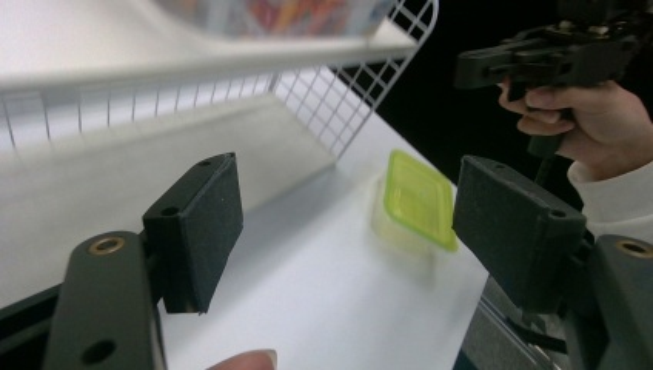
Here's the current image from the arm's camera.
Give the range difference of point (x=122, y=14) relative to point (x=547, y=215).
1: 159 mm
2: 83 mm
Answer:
2: 83 mm
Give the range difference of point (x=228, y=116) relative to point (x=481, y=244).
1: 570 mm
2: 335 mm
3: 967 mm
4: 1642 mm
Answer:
2: 335 mm
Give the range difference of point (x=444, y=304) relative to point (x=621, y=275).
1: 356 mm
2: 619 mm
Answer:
1: 356 mm
